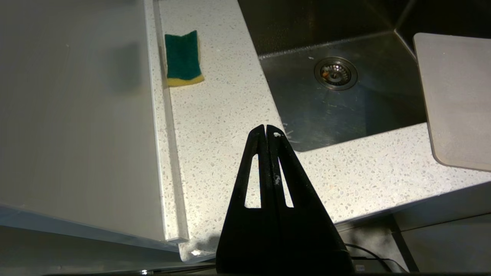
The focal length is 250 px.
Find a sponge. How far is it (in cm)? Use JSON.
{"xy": [183, 59], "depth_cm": 39.9}
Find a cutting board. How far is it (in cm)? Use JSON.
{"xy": [452, 99], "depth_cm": 39.7}
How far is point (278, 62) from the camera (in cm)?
68.7
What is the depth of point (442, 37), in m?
0.454
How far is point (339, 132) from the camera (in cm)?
58.2
